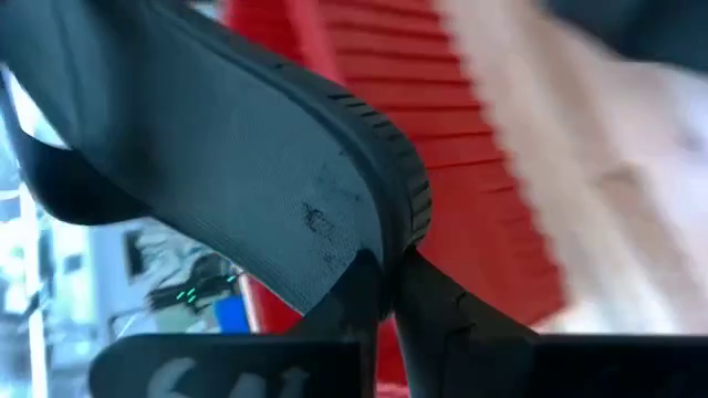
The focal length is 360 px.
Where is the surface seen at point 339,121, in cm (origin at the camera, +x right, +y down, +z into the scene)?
(-0.6, -2.6, 11.3)

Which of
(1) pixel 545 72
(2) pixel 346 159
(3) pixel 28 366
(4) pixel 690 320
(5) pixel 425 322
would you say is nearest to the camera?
(5) pixel 425 322

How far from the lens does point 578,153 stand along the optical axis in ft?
1.080

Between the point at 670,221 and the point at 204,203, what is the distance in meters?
0.333

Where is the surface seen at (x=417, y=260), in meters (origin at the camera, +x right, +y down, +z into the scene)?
(0.016, 0.015, 0.093)

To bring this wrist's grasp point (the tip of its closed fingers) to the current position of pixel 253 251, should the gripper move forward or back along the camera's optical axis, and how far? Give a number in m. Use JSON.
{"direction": "forward", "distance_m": 0.053}

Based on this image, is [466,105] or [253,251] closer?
[253,251]

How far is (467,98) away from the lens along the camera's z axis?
35.6 centimetres

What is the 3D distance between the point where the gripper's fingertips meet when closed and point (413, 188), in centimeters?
2.5

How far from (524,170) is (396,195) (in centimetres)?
31.7

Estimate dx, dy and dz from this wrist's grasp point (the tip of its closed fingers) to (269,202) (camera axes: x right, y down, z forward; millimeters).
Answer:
(-46, -19, 38)

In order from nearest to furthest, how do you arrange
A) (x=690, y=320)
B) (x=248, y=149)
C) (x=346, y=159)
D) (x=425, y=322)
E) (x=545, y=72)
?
(x=425, y=322) → (x=346, y=159) → (x=248, y=149) → (x=690, y=320) → (x=545, y=72)

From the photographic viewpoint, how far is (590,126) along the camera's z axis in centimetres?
31.6

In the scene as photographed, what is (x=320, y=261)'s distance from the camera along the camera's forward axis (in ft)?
0.457

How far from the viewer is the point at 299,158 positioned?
0.128 metres

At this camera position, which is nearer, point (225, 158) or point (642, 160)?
point (225, 158)

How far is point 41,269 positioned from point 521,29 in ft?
10.746

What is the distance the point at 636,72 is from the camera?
0.912 feet

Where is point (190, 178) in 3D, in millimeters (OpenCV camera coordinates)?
(-79, -12, 170)

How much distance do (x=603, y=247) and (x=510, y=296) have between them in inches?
4.20

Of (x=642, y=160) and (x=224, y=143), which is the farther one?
(x=642, y=160)

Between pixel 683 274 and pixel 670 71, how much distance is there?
0.154m

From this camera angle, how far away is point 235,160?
0.492 feet

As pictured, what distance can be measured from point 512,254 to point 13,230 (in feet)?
11.126

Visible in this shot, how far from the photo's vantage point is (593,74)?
30.7cm

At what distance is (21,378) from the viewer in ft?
7.772

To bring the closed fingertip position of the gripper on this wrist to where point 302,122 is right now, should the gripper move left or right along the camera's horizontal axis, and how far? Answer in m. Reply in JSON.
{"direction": "left", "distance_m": 0.028}
